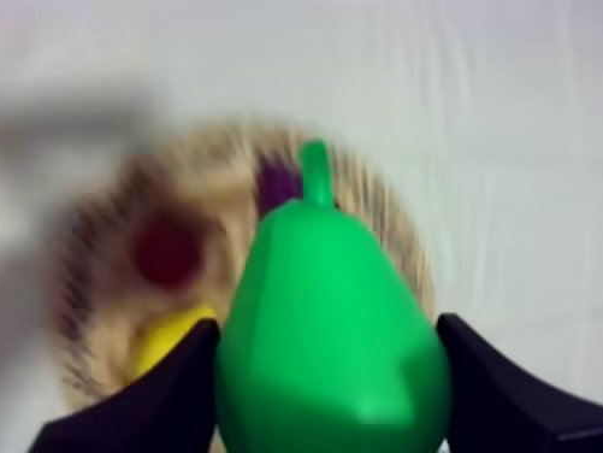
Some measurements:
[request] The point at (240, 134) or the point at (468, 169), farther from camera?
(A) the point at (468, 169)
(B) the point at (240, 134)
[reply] A
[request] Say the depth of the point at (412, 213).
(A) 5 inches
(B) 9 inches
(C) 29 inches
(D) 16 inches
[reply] D
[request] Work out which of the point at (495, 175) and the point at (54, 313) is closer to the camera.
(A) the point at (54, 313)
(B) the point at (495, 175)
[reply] A
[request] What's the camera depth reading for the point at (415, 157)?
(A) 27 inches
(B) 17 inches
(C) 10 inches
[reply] B
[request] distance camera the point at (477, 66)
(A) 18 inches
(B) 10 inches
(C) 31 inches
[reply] A
